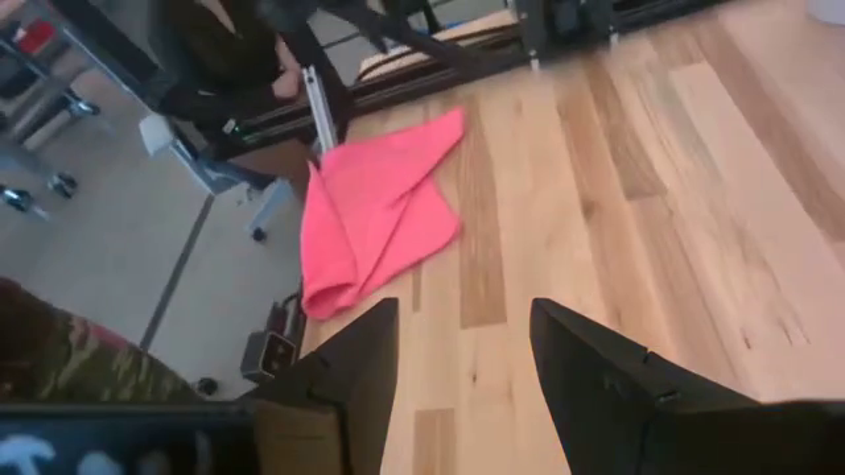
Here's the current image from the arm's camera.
Where does the pink towel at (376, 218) sit laterally compared with the fingertips? In centimetres, please. Leave out the unit. Positive means right. Answer: -7.0
